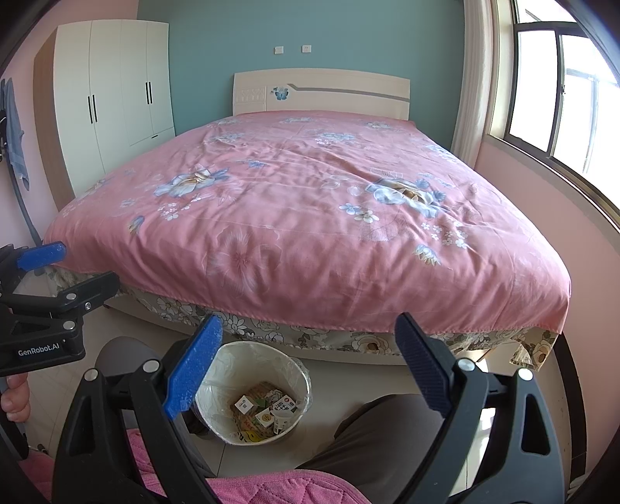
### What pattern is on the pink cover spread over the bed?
A floral pattern

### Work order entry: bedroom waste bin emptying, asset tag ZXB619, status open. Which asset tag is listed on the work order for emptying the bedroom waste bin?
The asset tag listed is ZXB619.

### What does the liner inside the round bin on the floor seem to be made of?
The liner seems to be made of thin, translucent plastic.

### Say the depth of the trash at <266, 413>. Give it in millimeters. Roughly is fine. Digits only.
543

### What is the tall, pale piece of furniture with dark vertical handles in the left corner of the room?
It is a wardrobe.

